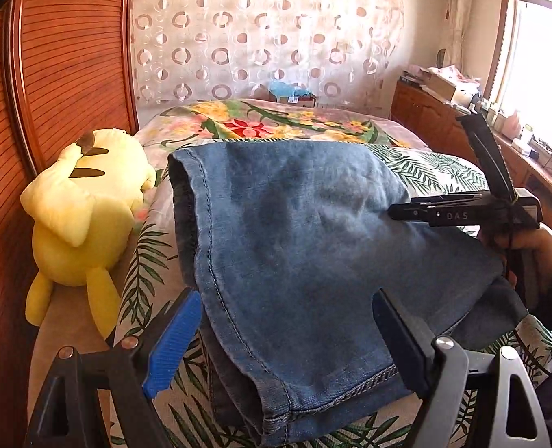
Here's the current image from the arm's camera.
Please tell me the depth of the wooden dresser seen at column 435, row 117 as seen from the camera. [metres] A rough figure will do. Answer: 1.44m
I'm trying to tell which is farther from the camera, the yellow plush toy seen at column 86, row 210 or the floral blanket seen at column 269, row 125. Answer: the floral blanket
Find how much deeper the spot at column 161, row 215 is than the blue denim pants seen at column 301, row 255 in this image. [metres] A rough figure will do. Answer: 0.09m
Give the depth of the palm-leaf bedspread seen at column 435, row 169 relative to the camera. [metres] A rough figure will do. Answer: 0.36m
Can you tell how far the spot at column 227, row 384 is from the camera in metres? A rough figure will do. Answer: 0.11m
